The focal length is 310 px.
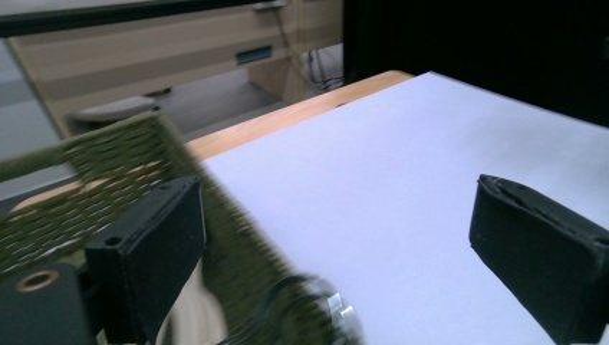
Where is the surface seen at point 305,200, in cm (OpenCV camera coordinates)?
(0.0, 3.4, 38.6)

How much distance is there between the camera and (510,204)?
0.077m

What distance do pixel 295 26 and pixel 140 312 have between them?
5.706 feet

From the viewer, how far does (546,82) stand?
933 millimetres

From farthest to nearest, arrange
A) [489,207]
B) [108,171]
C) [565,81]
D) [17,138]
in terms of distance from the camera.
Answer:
[17,138] → [565,81] → [108,171] → [489,207]

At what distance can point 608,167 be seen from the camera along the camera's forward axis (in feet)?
1.429

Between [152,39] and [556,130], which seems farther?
[152,39]

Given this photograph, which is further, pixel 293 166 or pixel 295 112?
pixel 295 112

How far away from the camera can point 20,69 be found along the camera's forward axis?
40.44 inches

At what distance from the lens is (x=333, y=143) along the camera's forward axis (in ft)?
1.605

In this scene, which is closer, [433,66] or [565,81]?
[565,81]

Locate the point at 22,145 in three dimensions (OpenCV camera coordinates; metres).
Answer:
(-1.015, -0.096, 1.111)

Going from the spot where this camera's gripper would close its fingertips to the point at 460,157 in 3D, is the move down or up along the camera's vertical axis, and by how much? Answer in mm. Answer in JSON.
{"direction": "up", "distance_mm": 30}

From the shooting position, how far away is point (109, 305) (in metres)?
0.062

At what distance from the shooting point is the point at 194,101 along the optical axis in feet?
6.431

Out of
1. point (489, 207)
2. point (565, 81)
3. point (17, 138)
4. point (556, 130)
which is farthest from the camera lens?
point (17, 138)

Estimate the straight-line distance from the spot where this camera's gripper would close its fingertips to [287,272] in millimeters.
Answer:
77

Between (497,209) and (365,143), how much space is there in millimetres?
414

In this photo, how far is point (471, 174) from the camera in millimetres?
426

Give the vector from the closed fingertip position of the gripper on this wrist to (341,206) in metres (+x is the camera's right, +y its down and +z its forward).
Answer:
(0.034, 0.033, 0.265)

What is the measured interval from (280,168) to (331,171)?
70mm

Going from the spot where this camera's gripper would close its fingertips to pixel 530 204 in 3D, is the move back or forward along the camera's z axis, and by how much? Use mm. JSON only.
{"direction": "back", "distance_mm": 40}

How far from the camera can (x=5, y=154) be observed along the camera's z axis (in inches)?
42.71

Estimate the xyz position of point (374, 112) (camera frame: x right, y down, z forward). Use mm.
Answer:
(126, -109, 566)

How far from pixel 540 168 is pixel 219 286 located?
0.451 metres

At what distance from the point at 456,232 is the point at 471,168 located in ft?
0.437

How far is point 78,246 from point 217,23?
4.234 ft
